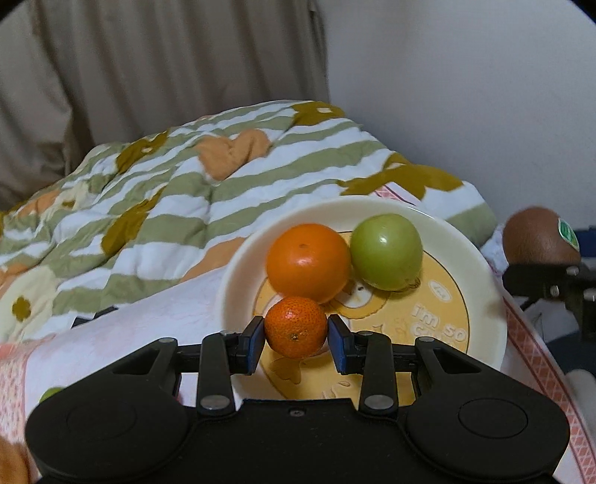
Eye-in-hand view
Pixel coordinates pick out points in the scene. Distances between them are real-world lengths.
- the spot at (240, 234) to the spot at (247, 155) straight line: 31 cm.
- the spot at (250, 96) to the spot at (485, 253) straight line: 116 cm.
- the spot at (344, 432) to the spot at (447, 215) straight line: 42 cm.
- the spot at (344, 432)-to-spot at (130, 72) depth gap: 75 cm.
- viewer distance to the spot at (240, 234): 52 cm.
